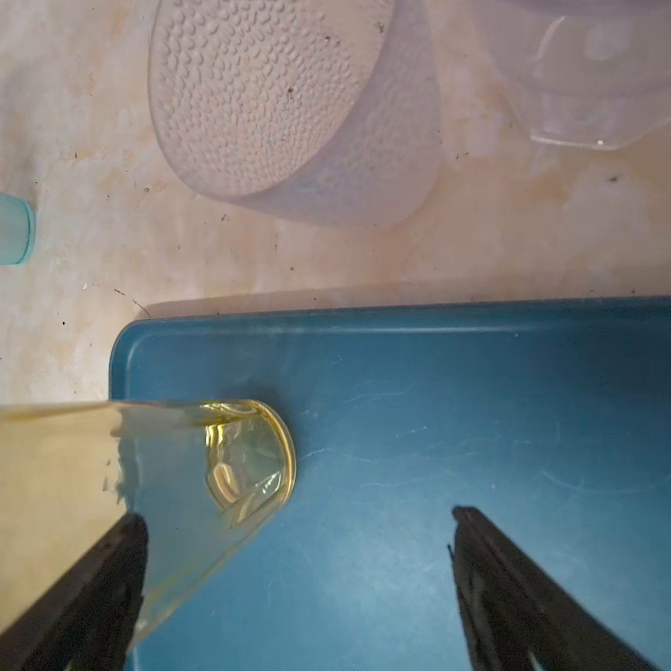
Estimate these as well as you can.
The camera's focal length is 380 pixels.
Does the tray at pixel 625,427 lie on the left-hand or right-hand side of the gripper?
The answer is right.

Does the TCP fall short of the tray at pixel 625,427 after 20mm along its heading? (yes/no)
Yes.

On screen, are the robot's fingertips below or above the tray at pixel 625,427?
In the 2D image, the robot's fingertips are below the tray at pixel 625,427.

